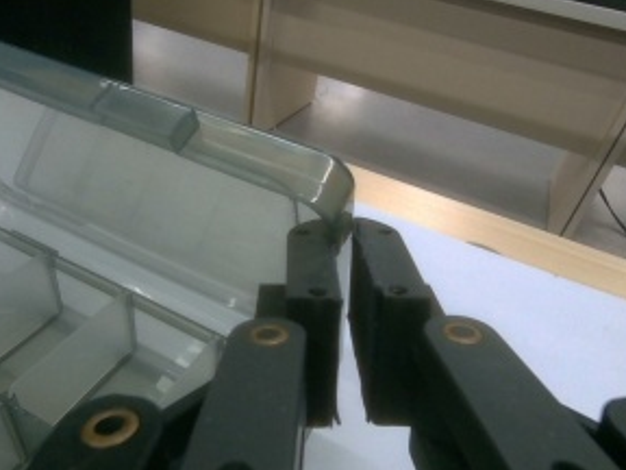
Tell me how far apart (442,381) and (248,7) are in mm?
1767

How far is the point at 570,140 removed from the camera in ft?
4.89

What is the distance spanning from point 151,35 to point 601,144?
244.9cm

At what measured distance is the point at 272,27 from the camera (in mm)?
1647

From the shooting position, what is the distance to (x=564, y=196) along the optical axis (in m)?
1.68

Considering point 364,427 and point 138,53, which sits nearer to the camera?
point 364,427

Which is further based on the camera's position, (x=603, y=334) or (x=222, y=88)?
(x=222, y=88)

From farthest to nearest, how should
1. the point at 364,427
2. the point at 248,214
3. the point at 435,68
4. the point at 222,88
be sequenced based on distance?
the point at 222,88 → the point at 435,68 → the point at 364,427 → the point at 248,214

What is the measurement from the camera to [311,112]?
2.27 metres

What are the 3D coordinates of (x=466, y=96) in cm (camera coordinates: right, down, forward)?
(49.5, -44.8, 154.1)

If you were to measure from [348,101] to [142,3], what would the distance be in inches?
43.65

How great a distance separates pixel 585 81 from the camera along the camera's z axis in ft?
4.53

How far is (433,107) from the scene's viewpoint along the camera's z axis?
1.60 m

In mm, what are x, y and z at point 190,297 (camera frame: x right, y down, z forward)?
(-55, 28, 210)

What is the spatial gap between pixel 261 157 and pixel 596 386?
263 mm

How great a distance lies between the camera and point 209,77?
93.77 inches

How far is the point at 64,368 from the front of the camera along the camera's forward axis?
0.19 m

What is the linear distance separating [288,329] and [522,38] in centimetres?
156.1

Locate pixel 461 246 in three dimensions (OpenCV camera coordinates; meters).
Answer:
(0.111, 0.009, 0.359)

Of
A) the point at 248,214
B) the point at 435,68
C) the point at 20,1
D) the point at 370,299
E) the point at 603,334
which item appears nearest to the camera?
the point at 370,299

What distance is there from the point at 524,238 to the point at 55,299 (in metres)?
0.37

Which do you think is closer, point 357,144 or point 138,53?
point 357,144

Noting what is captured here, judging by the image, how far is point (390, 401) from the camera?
8.1cm
